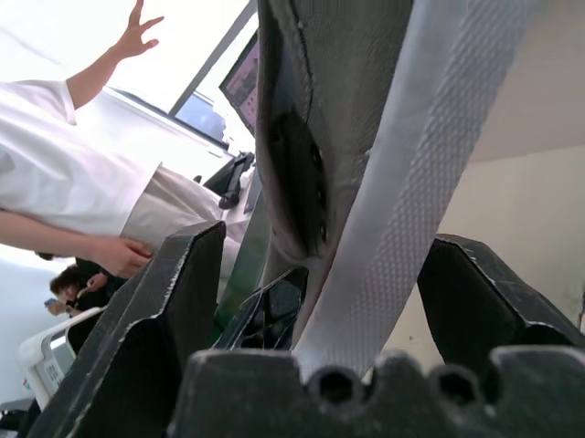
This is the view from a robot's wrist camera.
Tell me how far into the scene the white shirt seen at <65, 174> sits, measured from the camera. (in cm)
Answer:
About 80.1 cm
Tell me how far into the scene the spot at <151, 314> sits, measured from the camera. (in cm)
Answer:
About 6.0 cm
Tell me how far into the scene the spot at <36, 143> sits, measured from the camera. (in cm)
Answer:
About 78.2 cm
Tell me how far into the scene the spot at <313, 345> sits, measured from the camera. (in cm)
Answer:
About 8.8 cm
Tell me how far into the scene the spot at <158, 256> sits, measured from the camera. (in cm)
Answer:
About 7.3 cm
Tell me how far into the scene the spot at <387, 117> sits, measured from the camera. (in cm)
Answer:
About 6.4 cm
